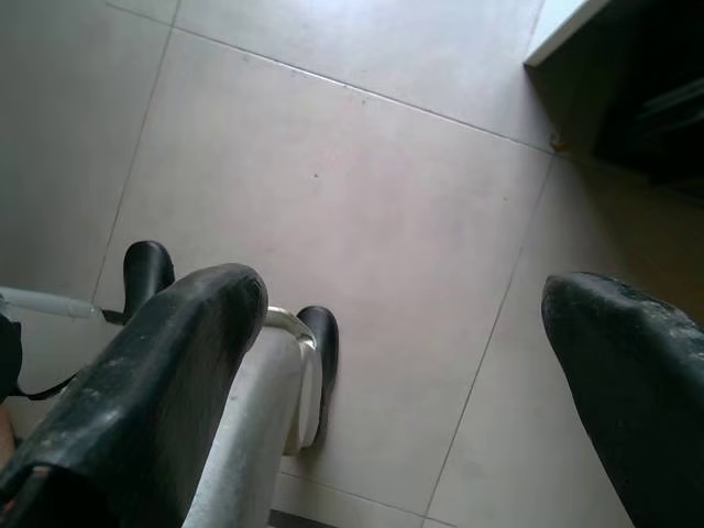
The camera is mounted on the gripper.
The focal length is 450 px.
> From the camera, how far is point (189, 127)?
Roughly 64.1 centimetres from the viewpoint.
> Between point (150, 249) and point (460, 353), how far is it?
Around 47.9 centimetres.
> What's the z-distance of point (150, 249) from the camera?
About 64.0 centimetres.
> How much distance separates the camera from point (117, 351)?
Approximately 6.2 centimetres.
> What's the z-distance of point (125, 50) from the camera?
Estimated at 63.9 centimetres.
> How much distance lies between point (541, 101) and point (125, 50), point to point?
My estimate is 60.7 centimetres.
> Distance of point (502, 289) from the lens?
That's 65.6 centimetres.
